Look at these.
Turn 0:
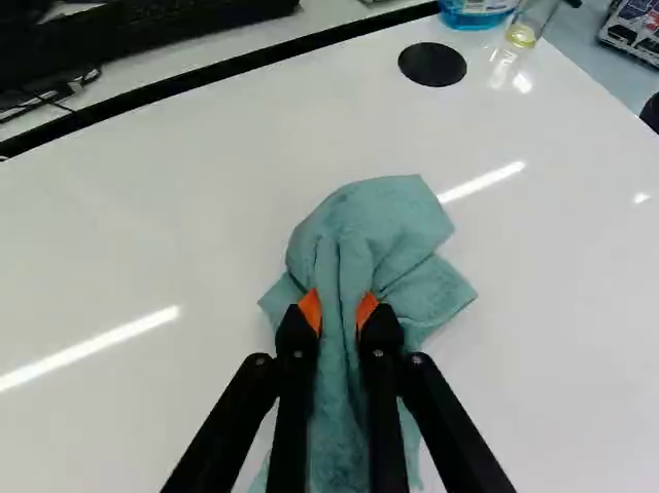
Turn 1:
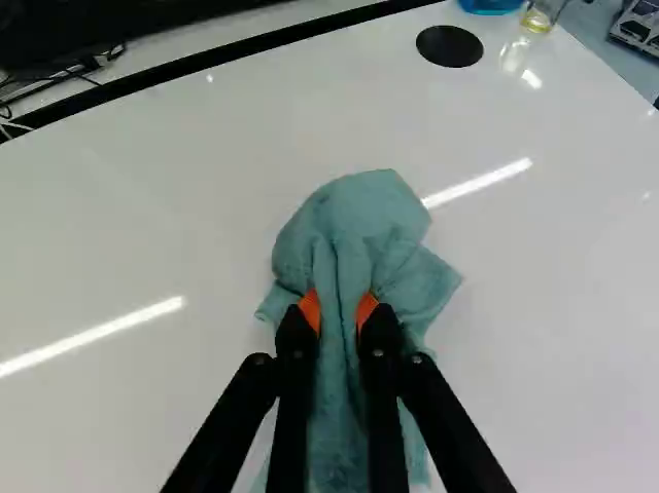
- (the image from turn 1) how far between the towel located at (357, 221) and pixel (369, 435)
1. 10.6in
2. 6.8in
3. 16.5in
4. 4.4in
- 4. 4.4in
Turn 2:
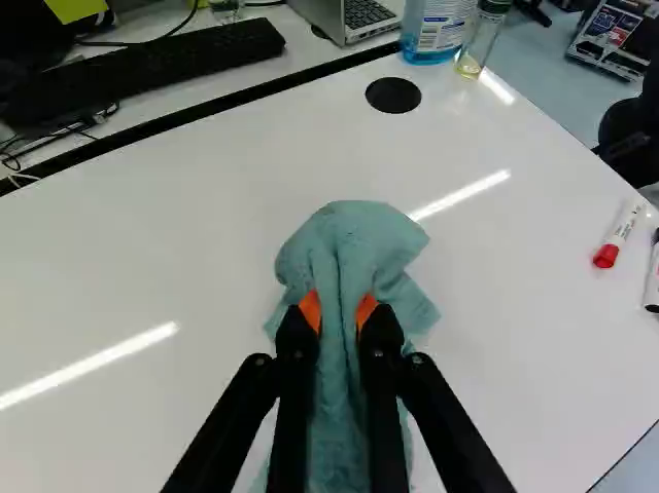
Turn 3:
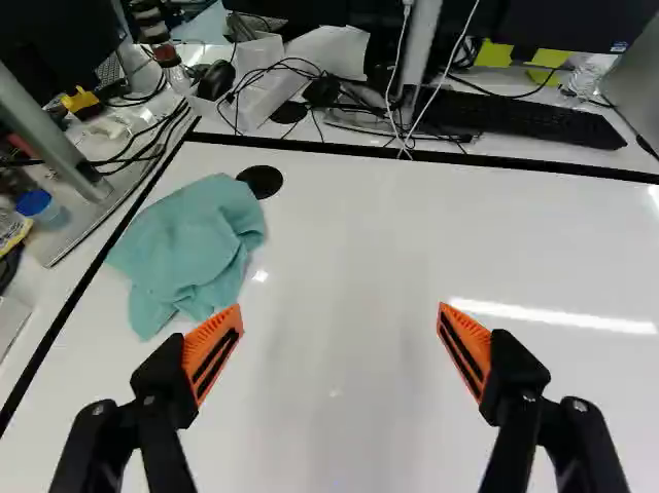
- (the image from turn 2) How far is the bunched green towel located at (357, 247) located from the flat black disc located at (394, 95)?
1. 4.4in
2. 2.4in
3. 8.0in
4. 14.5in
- 4. 14.5in
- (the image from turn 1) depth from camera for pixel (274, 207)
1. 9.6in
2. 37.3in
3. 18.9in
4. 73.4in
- 1. 9.6in
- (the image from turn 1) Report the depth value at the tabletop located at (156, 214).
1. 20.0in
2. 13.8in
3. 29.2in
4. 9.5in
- 4. 9.5in
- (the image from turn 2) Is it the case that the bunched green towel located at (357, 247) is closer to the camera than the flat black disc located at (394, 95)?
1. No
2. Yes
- 2. Yes
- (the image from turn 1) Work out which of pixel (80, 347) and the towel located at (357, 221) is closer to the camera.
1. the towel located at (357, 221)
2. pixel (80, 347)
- 1. the towel located at (357, 221)
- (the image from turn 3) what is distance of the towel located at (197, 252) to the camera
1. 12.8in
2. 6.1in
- 1. 12.8in
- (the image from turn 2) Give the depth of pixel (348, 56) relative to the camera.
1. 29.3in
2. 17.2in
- 2. 17.2in
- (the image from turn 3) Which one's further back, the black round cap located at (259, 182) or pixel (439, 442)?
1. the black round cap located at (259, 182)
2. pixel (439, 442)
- 1. the black round cap located at (259, 182)
